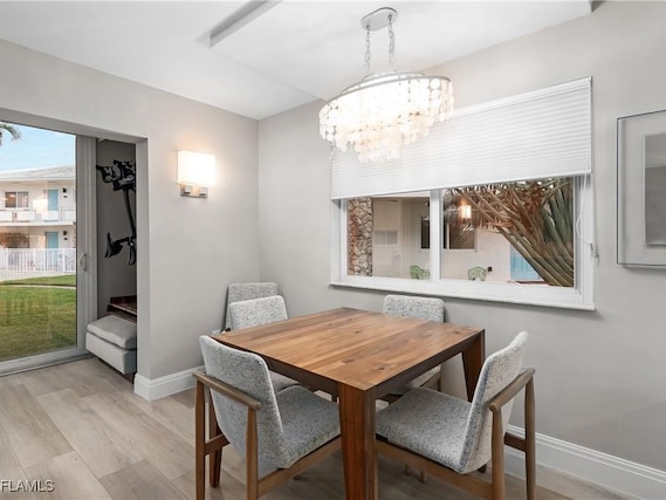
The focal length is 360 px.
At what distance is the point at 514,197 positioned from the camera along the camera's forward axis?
223cm

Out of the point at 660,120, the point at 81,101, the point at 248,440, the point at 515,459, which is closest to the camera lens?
the point at 248,440

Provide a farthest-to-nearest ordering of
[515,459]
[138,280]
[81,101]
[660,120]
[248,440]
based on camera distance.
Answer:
[138,280] → [81,101] → [515,459] → [660,120] → [248,440]

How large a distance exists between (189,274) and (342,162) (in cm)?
162

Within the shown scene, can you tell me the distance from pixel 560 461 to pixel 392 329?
1160mm

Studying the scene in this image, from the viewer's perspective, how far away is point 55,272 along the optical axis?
3.76m

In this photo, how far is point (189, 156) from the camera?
3041mm

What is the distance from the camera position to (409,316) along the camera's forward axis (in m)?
2.43

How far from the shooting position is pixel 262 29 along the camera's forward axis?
2.03m

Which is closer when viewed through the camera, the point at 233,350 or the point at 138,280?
the point at 233,350

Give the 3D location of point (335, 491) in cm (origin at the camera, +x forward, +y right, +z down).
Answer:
(185, 1, 123)

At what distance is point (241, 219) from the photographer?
140 inches

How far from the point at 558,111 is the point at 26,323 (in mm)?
4720

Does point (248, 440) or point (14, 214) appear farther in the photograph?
point (14, 214)

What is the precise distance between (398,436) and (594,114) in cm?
185

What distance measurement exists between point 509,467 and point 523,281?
1063mm

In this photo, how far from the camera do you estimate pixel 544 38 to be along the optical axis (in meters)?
1.98

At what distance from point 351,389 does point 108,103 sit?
8.89ft

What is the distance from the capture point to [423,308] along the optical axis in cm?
239

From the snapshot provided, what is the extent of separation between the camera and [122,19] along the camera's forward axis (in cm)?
207

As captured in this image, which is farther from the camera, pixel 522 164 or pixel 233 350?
pixel 522 164

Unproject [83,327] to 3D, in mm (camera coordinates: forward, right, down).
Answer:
(3885, -2588, 805)

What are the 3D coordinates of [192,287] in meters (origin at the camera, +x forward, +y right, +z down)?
(3.20, -1.21, 0.33)
